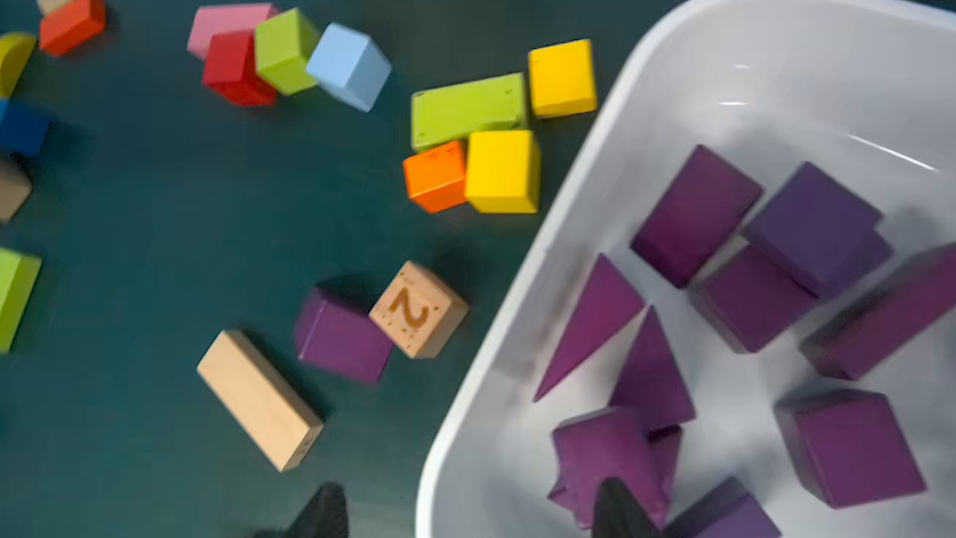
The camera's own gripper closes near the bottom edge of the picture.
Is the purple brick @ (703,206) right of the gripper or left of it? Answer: right
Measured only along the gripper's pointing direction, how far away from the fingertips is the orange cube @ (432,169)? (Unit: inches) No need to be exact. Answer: 7
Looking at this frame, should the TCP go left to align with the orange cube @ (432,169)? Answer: Yep.
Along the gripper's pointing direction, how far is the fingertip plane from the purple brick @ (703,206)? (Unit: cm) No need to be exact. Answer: 12
